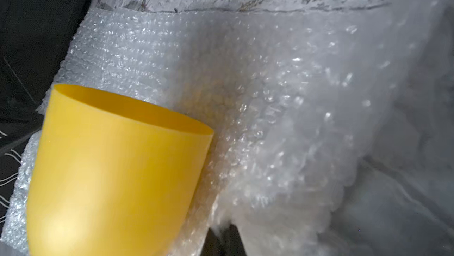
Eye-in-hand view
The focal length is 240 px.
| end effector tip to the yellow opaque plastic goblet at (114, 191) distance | 5 centimeters. |
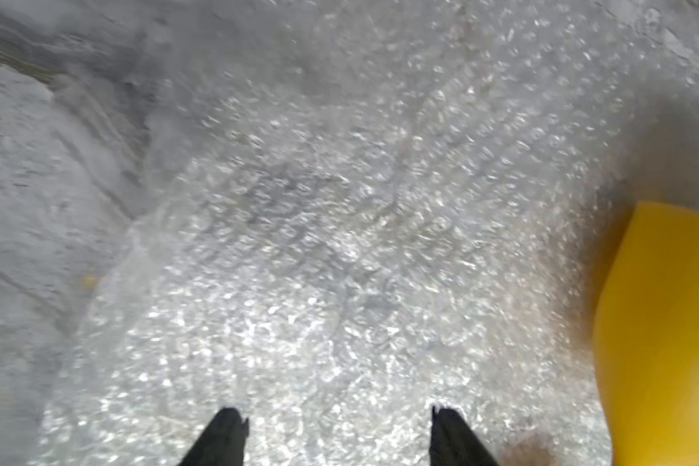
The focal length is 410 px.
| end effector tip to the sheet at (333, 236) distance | 11 centimeters. |
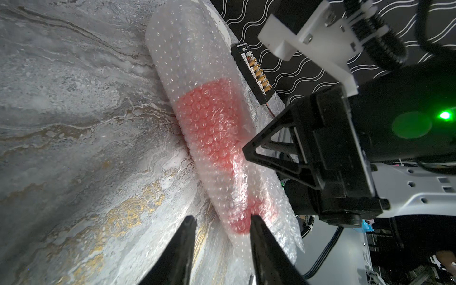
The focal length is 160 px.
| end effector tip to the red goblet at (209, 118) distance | 11 centimeters. |
